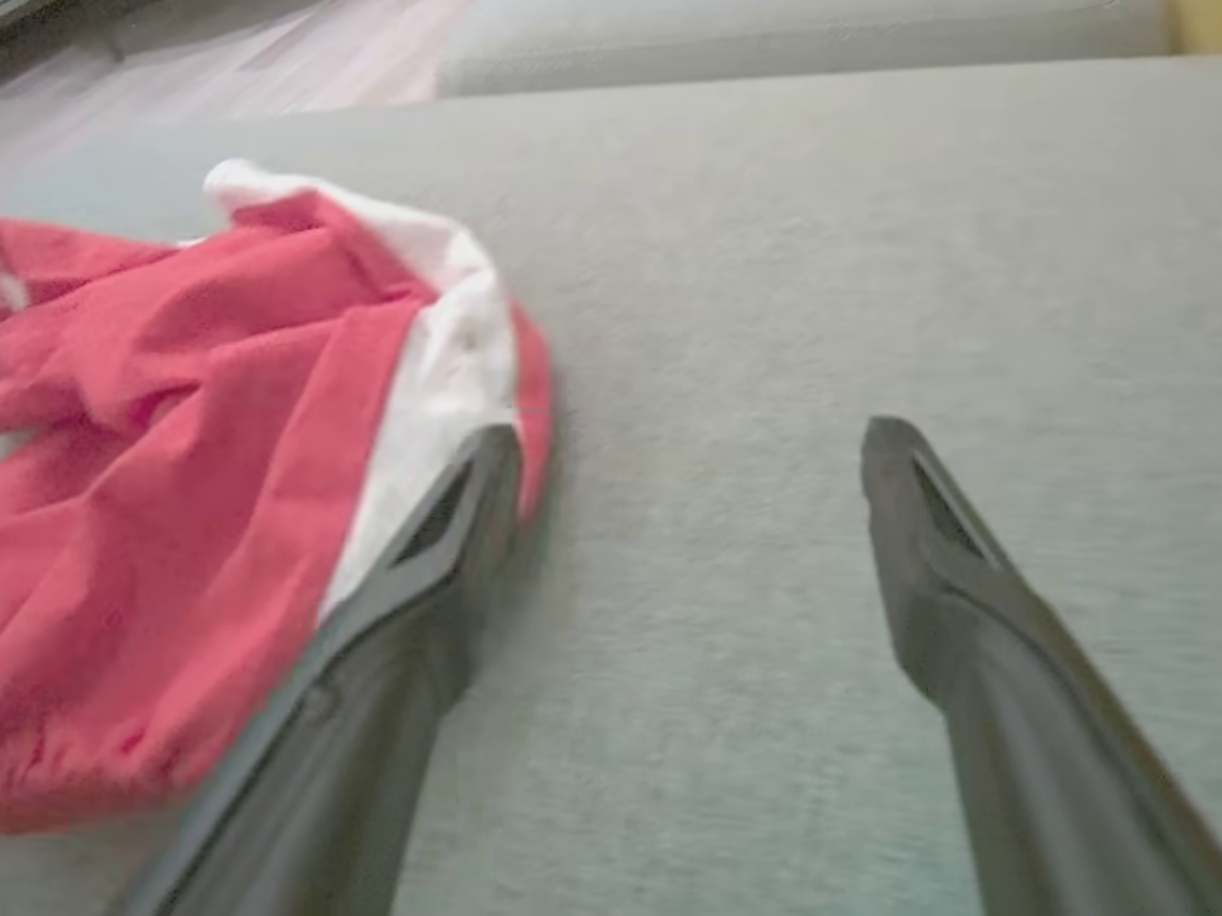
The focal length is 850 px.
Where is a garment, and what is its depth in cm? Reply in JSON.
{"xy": [251, 377], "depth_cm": 21.0}
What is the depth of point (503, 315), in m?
0.24
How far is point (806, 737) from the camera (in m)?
0.18
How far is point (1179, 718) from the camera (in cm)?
17.2
